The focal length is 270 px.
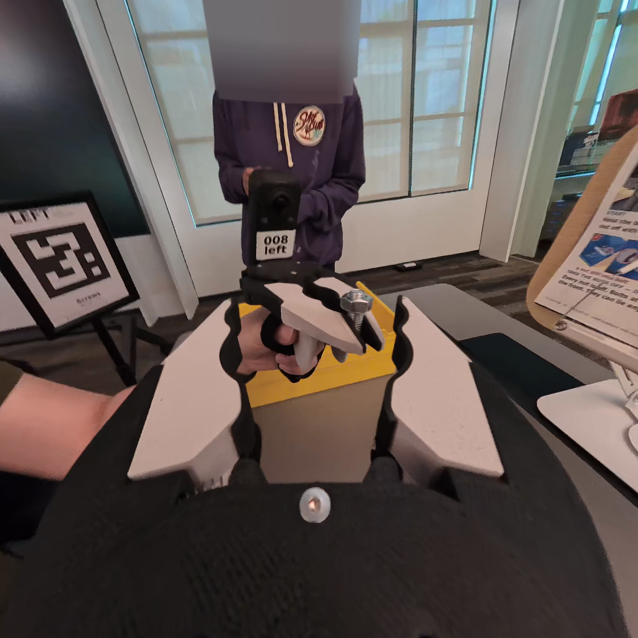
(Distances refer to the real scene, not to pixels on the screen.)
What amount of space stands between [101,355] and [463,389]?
8.662 ft

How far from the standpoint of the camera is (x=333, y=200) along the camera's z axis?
31.98 inches

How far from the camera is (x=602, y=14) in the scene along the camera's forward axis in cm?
250.3

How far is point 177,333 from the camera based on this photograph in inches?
89.16

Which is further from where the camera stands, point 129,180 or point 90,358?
point 90,358

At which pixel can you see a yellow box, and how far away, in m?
(324, 376), 0.432 m

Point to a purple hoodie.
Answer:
(286,165)

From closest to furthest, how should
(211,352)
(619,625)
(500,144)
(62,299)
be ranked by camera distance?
(619,625) → (211,352) → (62,299) → (500,144)

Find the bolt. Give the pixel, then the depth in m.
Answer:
[355, 319], 0.157 m

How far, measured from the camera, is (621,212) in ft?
0.91

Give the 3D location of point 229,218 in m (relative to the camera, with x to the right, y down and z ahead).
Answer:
(-0.887, -1.003, 2.662)

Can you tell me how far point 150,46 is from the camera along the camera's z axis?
2.06 metres

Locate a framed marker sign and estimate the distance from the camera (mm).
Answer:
[58,262], 646 mm

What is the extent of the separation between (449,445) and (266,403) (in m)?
0.40

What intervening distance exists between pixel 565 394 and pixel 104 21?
3.27 metres

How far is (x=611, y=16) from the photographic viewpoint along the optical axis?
2.52m

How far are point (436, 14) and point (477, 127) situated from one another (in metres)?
0.99

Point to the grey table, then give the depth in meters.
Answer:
(449,300), 0.686 meters

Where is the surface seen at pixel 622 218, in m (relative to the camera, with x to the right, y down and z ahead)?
(0.313, -0.104, 0.276)

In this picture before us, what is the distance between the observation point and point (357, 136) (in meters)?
0.80

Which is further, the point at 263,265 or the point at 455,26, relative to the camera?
the point at 455,26

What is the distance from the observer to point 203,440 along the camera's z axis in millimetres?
65
